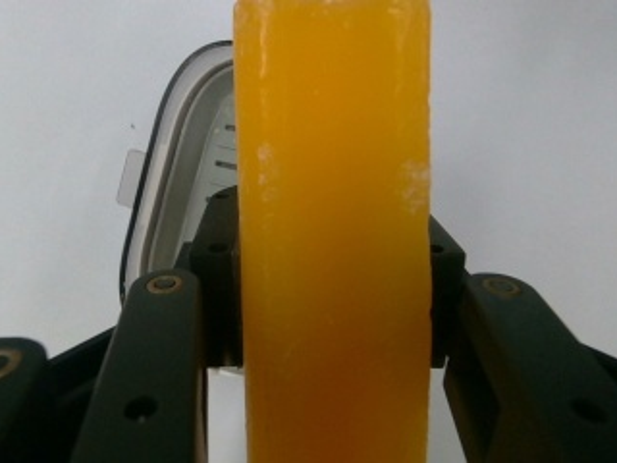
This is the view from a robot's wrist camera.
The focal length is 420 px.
orange block position in the image: 334,222
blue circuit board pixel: not in frame
